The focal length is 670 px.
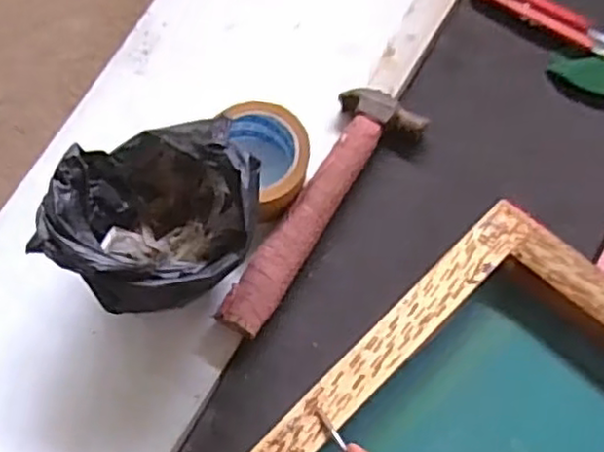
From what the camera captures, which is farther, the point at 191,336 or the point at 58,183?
the point at 191,336

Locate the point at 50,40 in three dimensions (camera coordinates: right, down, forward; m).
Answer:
(-0.277, -0.200, 0.733)

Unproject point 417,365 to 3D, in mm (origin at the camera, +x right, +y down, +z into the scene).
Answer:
(94, 123, 598)

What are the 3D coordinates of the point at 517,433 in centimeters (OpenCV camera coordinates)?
(17.3, 17.6, 58.6)

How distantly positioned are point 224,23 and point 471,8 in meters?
0.234

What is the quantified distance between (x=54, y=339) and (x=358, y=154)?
0.324 meters

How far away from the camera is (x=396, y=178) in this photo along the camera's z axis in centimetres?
66.4

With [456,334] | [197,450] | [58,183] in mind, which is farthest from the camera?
[456,334]

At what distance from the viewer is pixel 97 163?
1.745 ft

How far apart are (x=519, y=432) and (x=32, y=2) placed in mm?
658

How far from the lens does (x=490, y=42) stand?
0.727 meters

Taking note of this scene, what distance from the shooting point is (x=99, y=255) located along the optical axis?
0.492 m

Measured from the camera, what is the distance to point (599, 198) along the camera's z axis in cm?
67.4

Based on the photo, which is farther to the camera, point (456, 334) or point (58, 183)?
point (456, 334)

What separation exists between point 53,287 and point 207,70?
0.270 metres

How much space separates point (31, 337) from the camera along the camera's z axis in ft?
1.911

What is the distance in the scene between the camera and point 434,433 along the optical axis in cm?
58.1

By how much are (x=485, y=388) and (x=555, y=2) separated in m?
0.373

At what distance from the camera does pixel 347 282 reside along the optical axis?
632 mm

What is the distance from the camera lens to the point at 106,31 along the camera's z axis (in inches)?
29.23

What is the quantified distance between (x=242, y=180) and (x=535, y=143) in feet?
1.029

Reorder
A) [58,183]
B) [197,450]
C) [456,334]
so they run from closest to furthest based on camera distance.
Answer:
[58,183] → [197,450] → [456,334]
